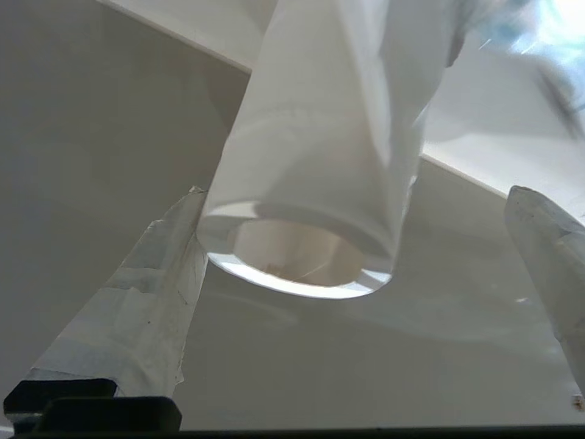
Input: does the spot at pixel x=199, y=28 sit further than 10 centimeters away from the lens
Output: Yep.
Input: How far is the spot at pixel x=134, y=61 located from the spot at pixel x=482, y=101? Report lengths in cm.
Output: 16.4 centimeters.
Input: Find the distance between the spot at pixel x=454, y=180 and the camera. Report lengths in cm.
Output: 22.9 centimeters.
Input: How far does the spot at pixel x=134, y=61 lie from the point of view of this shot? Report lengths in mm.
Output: 175 millimeters.
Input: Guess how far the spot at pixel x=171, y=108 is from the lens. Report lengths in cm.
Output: 17.2 centimeters.
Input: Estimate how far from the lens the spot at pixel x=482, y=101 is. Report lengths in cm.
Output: 19.1 centimeters.
